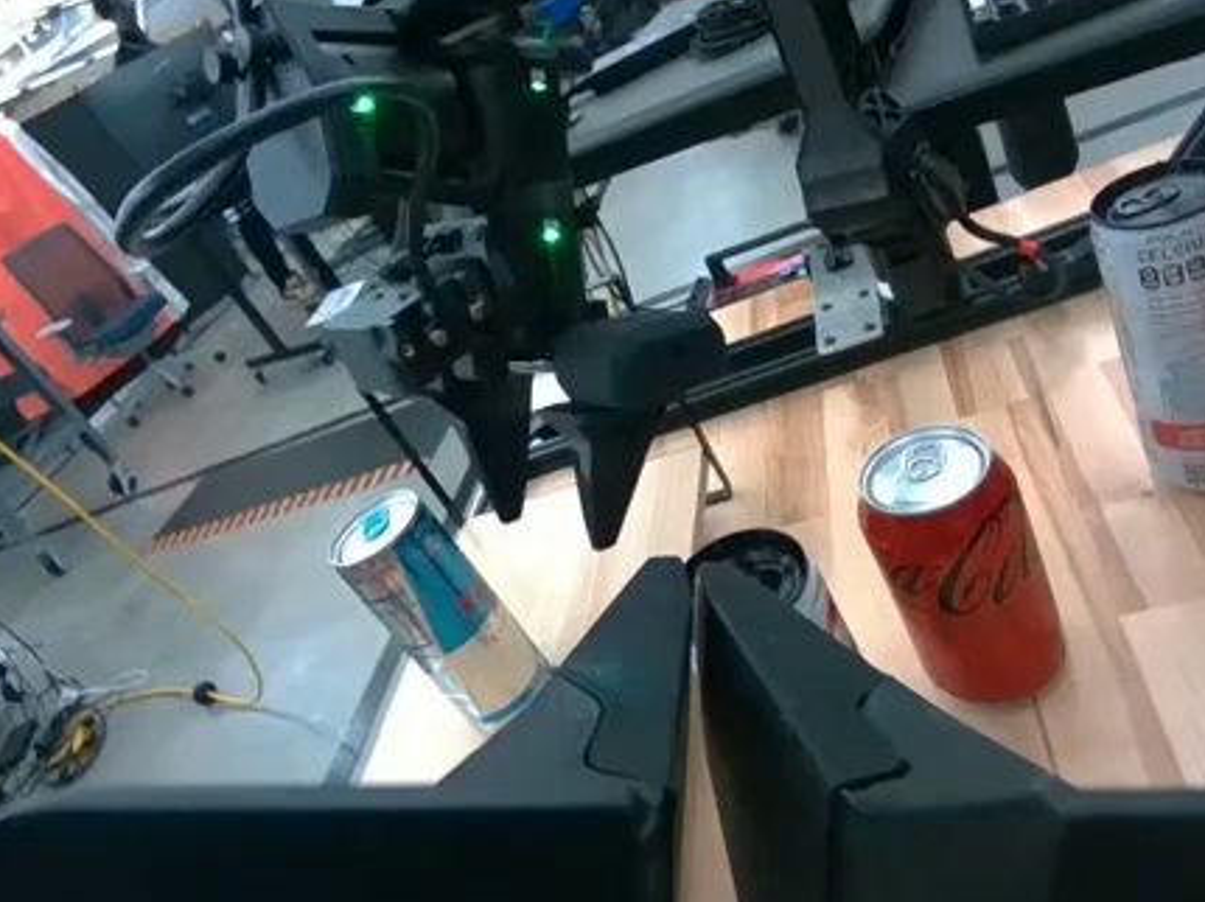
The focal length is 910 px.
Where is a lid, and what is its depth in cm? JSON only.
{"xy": [926, 469], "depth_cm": 37.3}
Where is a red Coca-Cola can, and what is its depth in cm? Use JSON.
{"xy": [945, 519], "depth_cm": 35.5}
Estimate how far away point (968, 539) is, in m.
0.358
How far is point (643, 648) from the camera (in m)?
0.078
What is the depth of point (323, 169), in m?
0.309
